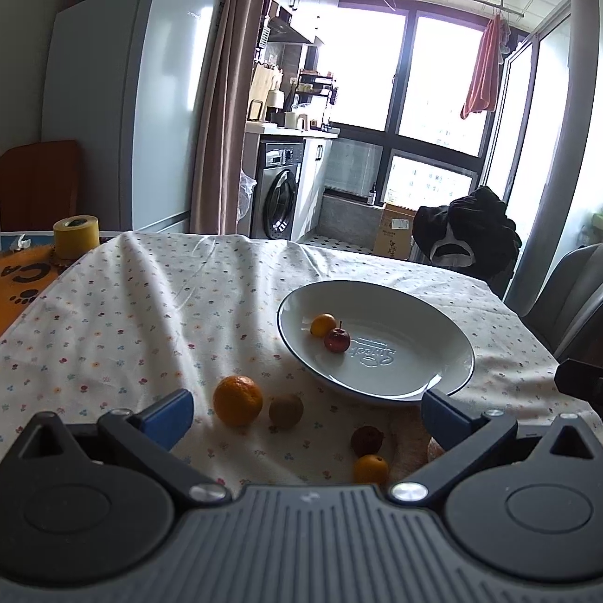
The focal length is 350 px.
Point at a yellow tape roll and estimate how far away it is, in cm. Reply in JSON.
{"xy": [76, 237], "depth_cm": 43.7}
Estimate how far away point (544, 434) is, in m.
0.07
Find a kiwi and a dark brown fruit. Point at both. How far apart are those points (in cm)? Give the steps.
Kiwi: at (286, 409), depth ≈ 25.6 cm
Dark brown fruit: at (366, 439), depth ≈ 24.3 cm
Gap in the image plane ≈ 6.4 cm
Depth gap = 25.6 - 24.3 = 1.3 cm
Distance = √(gap in the image plane² + depth gap²) = √(6.4² + 1.3²) = 6.5 cm
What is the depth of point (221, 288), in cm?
43.5
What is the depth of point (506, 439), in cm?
7.5
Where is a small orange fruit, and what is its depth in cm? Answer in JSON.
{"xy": [323, 323], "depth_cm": 35.9}
